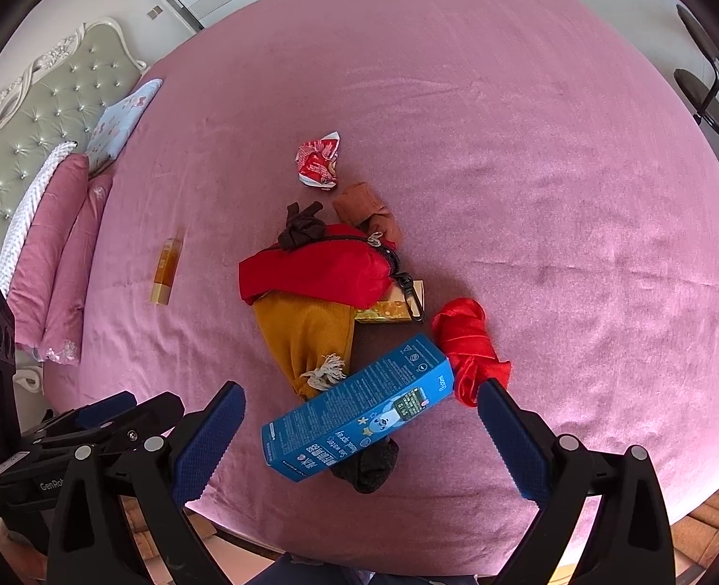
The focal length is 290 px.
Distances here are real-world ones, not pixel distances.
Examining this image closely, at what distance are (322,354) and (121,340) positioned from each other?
51.2 cm

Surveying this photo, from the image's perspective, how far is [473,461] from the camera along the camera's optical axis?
0.745 ft

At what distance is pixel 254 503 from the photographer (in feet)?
0.91

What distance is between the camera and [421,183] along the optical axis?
31.1 cm

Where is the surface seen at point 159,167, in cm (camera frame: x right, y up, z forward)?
(-49.4, 31.4, 54.6)

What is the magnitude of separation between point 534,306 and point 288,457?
0.845 feet

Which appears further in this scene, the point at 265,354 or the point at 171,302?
the point at 171,302

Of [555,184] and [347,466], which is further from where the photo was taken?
[555,184]

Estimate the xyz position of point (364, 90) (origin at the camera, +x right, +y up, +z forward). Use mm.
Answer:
(8, 317, 378)

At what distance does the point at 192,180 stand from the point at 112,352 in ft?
1.34

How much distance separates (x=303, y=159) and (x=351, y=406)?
0.963 ft

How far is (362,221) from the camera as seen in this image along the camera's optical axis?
0.29 metres

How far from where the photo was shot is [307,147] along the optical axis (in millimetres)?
344

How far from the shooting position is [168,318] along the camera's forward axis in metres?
0.41

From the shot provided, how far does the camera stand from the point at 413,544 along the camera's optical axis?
0.21 metres

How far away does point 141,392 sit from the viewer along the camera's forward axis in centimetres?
39.3

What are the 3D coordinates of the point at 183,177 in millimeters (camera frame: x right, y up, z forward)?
(-363, 240, 487)

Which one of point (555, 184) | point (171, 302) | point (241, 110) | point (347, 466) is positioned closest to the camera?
point (347, 466)

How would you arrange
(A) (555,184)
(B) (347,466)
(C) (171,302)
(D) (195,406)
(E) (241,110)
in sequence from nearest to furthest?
(B) (347,466) → (A) (555,184) → (D) (195,406) → (C) (171,302) → (E) (241,110)

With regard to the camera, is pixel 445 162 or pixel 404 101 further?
pixel 404 101

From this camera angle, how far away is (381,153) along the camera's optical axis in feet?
1.11

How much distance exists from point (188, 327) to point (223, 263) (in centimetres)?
11.4

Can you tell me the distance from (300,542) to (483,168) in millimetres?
492
